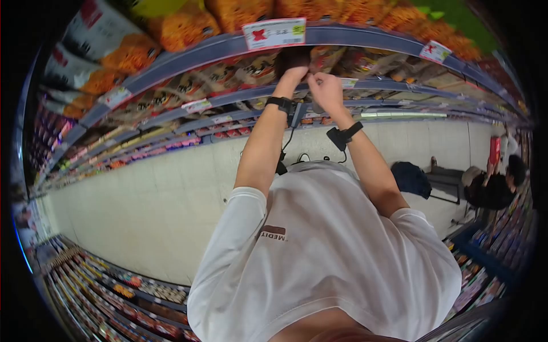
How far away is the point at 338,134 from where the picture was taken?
0.46 meters

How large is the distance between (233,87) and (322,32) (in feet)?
1.12

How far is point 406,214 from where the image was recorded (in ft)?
0.89

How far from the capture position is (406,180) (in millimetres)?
1230

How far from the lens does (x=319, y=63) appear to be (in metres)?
0.38

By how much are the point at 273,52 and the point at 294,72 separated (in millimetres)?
85

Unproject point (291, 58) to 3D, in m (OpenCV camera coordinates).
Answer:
(0.037, -0.301, 0.402)

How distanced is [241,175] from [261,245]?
0.496 ft

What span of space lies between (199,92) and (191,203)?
57.88 inches

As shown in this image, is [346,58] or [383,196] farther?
[346,58]

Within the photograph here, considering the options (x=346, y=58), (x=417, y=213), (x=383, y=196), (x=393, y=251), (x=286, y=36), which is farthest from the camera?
(x=346, y=58)

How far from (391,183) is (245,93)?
1.716 feet

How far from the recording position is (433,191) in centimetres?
97.2

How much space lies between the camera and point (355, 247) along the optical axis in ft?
0.72

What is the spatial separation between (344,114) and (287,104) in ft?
0.50

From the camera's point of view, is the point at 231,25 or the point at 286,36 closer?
the point at 231,25

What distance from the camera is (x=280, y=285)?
0.613ft

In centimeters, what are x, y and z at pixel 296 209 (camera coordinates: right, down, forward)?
(3.6, 7.7, 33.3)

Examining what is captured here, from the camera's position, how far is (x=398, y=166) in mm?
1351

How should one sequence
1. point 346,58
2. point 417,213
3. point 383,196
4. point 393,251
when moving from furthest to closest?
1. point 346,58
2. point 383,196
3. point 417,213
4. point 393,251

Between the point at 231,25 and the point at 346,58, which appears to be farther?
the point at 346,58

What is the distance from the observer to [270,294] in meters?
0.18

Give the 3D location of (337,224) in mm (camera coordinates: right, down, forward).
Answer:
(100, 92, 270)
